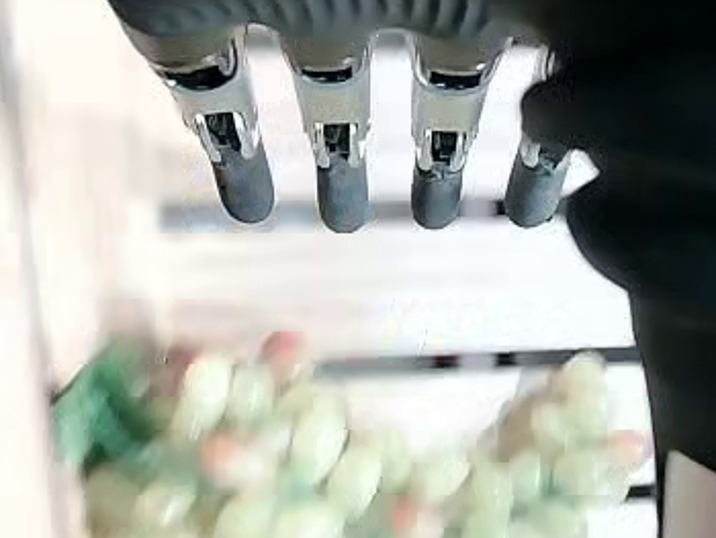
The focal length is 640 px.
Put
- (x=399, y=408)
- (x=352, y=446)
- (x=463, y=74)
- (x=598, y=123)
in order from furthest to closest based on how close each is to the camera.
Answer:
(x=399, y=408) → (x=352, y=446) → (x=463, y=74) → (x=598, y=123)

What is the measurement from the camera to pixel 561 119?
6.2 centimetres

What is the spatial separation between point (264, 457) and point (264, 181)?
0.137 metres

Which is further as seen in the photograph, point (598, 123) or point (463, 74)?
point (463, 74)

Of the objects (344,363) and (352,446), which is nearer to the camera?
(352,446)

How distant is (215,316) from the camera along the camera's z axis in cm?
30.3

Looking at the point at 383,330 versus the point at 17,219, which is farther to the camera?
the point at 383,330

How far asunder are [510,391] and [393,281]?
0.080 m

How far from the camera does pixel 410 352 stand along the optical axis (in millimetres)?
309

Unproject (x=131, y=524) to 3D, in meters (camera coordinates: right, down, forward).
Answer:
(-0.092, 0.104, 0.255)

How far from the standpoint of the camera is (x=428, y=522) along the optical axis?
0.290m

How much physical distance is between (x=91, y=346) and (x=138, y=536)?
0.265 feet

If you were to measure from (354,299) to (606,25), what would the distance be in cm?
25.7

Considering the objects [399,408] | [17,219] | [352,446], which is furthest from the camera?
[399,408]

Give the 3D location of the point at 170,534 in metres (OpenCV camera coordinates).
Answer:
(-0.079, 0.111, 0.260)

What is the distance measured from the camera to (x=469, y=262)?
30.7 cm

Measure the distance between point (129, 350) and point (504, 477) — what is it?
0.182 metres

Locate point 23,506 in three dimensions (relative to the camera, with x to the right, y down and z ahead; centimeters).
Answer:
(-11.1, 7.9, 21.1)

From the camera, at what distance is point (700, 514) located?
0.062 m

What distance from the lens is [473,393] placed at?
30.9 centimetres

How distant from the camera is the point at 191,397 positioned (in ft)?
0.861

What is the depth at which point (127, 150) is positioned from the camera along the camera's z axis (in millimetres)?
279

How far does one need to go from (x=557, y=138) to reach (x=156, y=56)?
69mm
